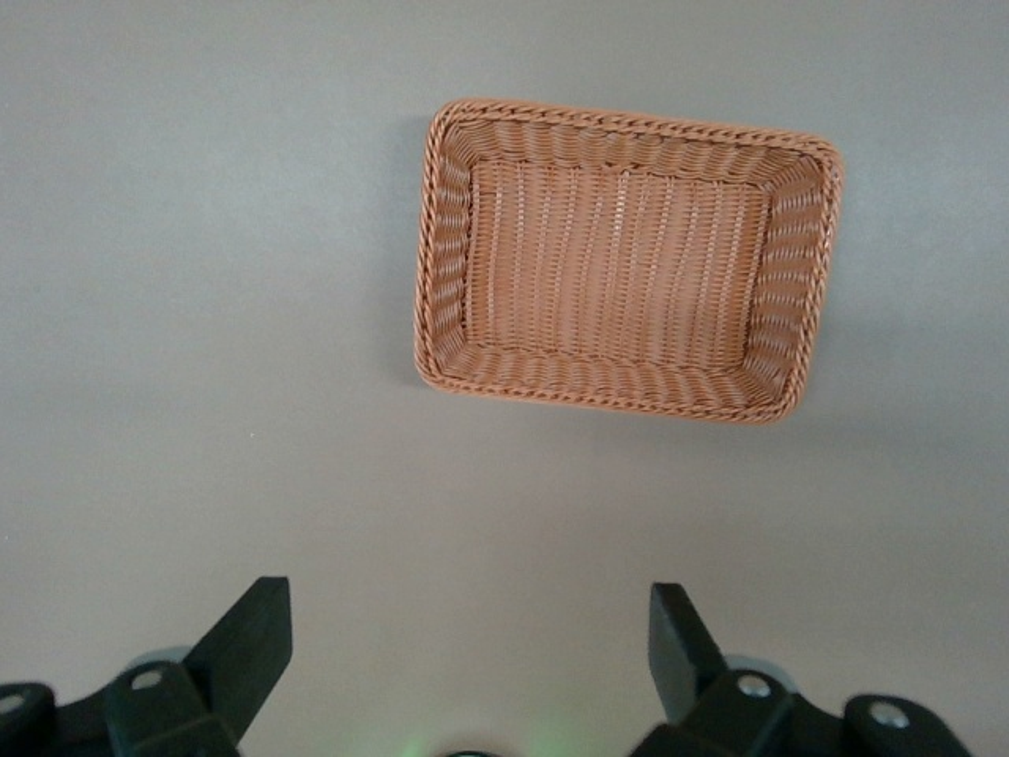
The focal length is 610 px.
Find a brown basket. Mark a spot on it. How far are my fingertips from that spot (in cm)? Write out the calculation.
Where the fingertips would meet: at (471, 616), depth: about 16.4 cm
Brown basket: at (621, 261), depth: about 57.8 cm
Forward = object depth - fingertip depth = 57.8 - 16.4 = 41.4 cm
Right of the fingertips: about 11.7 cm
Down from the fingertips: about -18.0 cm
Distance = sqrt(forward^2 + right^2 + down^2) = sqrt(41.4^2 + 11.7^2 + (-18.0)^2) = 46.6 cm
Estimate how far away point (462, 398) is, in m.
0.612
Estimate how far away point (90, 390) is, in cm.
61.7
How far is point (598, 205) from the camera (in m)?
0.565
